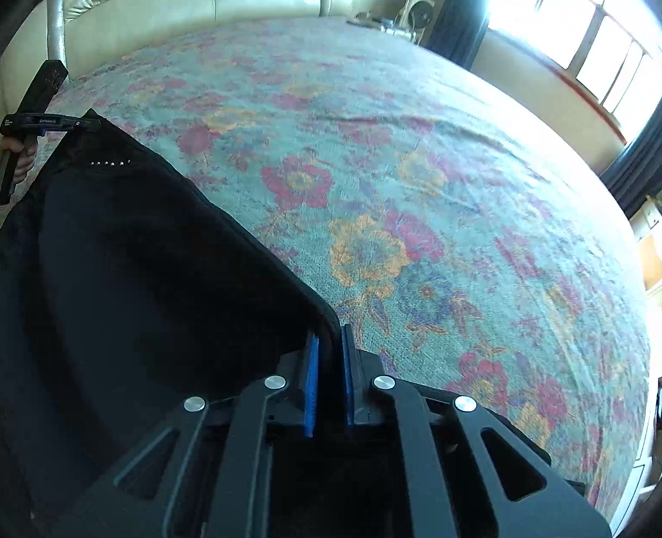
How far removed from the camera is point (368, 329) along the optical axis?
18.3 cm

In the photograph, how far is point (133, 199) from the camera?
0.542 ft

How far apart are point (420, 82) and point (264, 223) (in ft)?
1.847

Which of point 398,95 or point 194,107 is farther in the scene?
point 398,95

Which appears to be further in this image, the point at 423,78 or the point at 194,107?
the point at 423,78

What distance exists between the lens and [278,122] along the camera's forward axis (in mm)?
289

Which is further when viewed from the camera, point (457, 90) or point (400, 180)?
point (457, 90)

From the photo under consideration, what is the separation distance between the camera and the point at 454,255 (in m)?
0.232

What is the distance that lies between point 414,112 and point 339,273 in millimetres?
350

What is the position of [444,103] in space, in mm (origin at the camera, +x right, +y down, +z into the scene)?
(244, -352, 437)

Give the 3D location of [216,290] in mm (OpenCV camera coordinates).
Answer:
(-70, 14, 150)

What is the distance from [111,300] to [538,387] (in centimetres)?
37.3

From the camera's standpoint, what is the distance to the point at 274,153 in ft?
0.843

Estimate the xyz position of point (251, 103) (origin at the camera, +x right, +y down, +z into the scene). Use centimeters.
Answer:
(-11.4, -23.6, 30.7)

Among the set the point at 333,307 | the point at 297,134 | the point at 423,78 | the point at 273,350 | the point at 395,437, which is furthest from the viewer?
the point at 423,78

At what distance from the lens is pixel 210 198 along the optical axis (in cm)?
21.5

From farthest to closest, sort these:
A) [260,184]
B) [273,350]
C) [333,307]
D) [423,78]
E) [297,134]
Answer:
1. [423,78]
2. [297,134]
3. [260,184]
4. [333,307]
5. [273,350]

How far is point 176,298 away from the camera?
143 mm

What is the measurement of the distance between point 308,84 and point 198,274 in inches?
15.16

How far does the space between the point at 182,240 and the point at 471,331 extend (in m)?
0.237

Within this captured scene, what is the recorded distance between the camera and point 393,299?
19.8 cm

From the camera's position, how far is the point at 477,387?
0.172m

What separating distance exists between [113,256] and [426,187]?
314 mm
